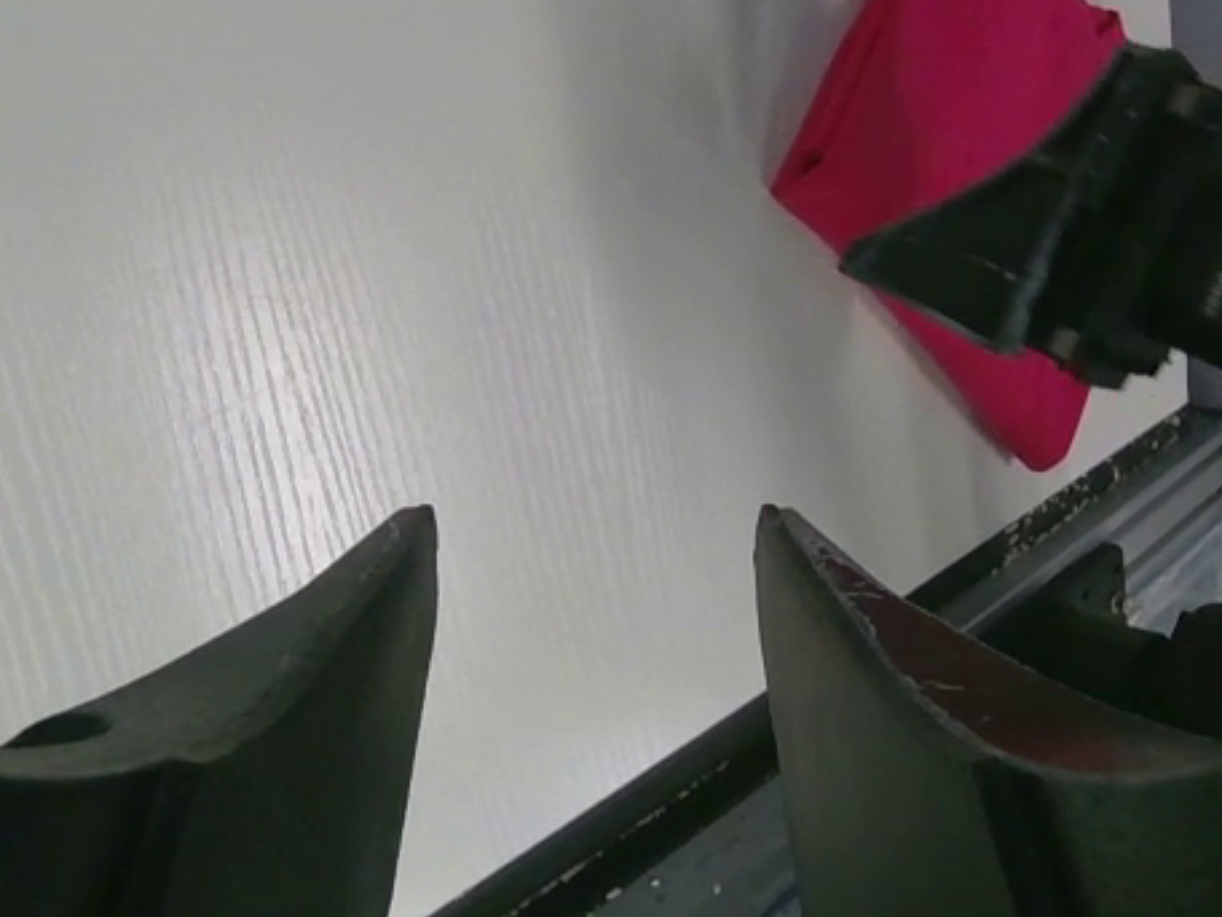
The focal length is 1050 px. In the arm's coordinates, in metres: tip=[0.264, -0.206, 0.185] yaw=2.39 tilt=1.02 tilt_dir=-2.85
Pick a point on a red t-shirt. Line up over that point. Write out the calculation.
Red t-shirt: pixel (947, 44)
Going straight down, the gripper lands at: (197, 433)
Gap right in the picture ≈ 0.338 m
Gap up in the picture ≈ 0.157 m
Picture right, in the arm's axes = (cos(yaw), sin(yaw)) = (cos(2.39), sin(2.39)) = (-0.731, 0.683)
Picture up, in the arm's axes = (-sin(yaw), cos(yaw)) = (-0.683, -0.731)
Move = gap right × picture right + gap up × picture up = 0.338 × (-0.731, 0.683) + 0.157 × (-0.683, -0.731) = (-0.354, 0.116) m
Target = tip + move = (0.264, -0.206) + (-0.354, 0.116) = (-0.090, -0.090) m
Distance to move = √((-0.354)² + 0.116²) = 0.373 m
Lined up to begin with (within 0.02 m)? 0.373 ≥ 0.02, so no
